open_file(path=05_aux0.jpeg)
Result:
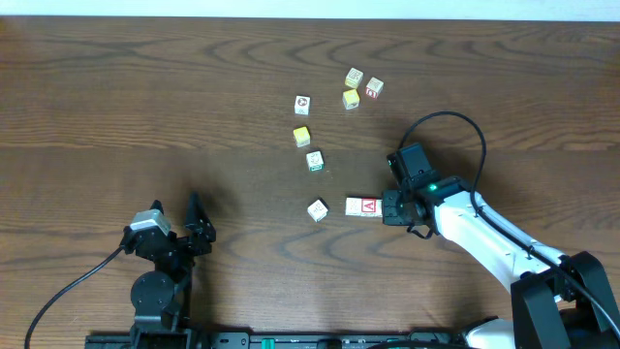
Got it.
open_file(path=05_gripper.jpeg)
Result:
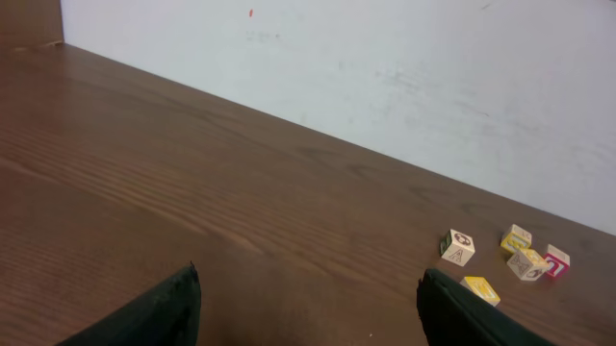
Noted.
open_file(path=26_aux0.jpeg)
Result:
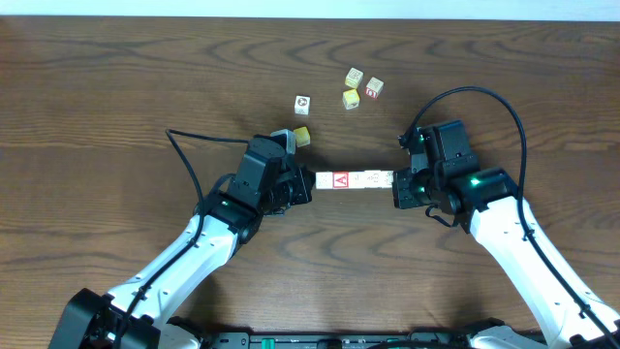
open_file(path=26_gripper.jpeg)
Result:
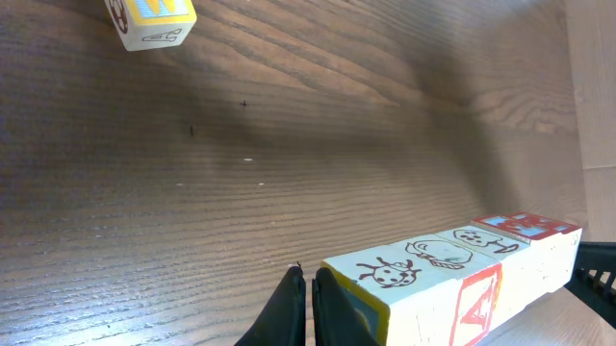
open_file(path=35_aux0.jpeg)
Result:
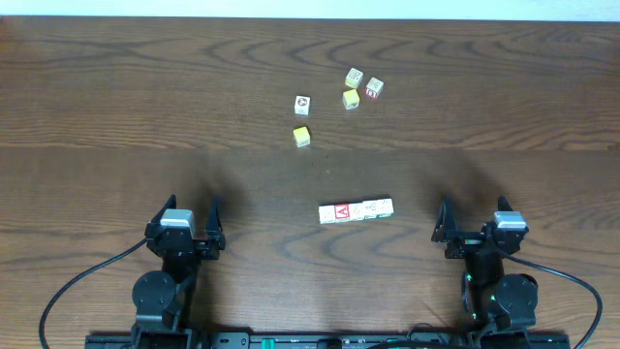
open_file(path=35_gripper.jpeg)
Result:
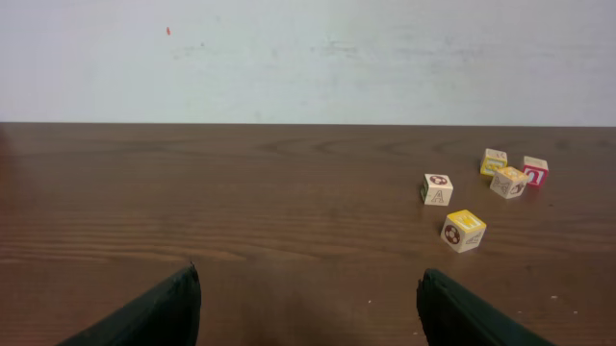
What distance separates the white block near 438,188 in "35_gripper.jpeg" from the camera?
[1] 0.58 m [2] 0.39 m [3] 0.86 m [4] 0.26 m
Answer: 2
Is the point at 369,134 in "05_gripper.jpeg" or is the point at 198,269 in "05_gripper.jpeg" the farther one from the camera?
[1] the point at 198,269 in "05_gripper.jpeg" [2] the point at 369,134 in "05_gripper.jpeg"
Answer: 2
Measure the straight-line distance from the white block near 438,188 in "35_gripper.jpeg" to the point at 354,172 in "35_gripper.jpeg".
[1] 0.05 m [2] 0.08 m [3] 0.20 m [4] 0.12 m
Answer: 4
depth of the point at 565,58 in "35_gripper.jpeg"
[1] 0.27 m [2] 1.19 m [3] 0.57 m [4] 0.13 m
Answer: 3
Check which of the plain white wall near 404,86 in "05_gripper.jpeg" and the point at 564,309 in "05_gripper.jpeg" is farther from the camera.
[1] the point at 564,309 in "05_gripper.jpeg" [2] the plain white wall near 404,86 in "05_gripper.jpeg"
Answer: 2
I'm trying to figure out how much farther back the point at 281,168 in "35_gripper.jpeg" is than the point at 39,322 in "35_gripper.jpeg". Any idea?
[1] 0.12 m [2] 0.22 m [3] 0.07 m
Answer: 2
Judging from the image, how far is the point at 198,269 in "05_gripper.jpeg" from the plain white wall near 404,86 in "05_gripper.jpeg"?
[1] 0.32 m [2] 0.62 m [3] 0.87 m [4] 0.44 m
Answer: 4
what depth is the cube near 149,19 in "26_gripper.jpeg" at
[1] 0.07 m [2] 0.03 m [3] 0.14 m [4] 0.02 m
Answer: 3
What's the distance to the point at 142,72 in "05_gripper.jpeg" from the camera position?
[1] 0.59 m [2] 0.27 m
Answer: 1
